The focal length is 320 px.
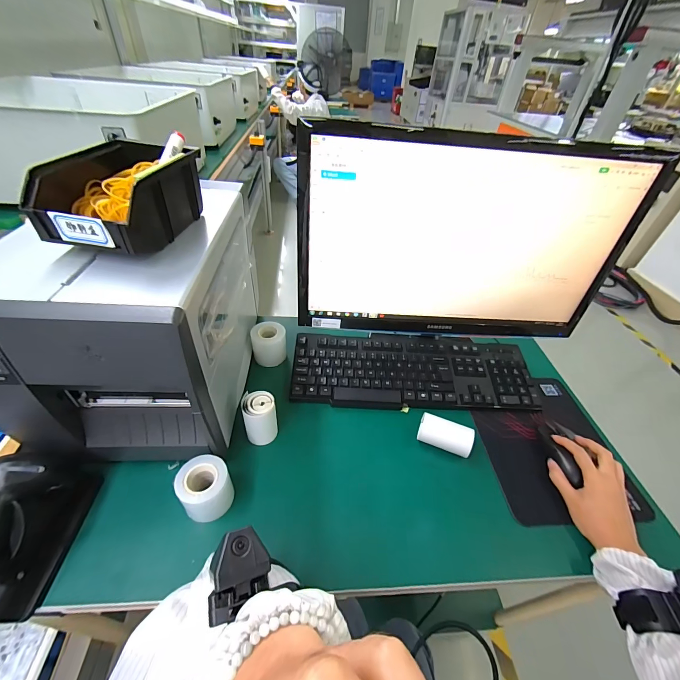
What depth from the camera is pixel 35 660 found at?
511 mm

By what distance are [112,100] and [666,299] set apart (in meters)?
2.958

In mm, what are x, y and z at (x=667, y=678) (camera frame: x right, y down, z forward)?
(295, 305, 288)

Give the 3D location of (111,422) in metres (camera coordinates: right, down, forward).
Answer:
(-0.283, 0.102, 0.395)

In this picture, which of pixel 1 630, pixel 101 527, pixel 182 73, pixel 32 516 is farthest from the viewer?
pixel 182 73

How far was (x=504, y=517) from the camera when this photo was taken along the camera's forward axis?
1.441 feet

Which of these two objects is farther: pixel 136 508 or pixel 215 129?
pixel 215 129

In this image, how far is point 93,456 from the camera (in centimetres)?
42.9

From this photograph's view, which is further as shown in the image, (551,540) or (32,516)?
(551,540)

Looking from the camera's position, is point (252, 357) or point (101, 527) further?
point (252, 357)

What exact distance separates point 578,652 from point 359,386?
88.4cm

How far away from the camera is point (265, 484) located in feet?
1.472

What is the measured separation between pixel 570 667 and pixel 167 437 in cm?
108.2

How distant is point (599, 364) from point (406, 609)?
179.9cm

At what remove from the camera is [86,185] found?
0.359 meters

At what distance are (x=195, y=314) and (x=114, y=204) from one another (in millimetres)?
155

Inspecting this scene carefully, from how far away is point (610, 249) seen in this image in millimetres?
497

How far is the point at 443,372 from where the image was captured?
0.578 meters

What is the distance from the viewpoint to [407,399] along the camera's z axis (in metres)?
0.546

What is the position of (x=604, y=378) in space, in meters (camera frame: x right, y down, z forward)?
(1.514, 0.222, 1.830)

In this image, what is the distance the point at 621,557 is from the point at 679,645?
7.4 centimetres

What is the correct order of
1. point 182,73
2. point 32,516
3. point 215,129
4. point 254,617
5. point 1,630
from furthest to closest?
point 182,73
point 215,129
point 1,630
point 32,516
point 254,617

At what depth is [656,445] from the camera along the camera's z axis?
61.99 inches
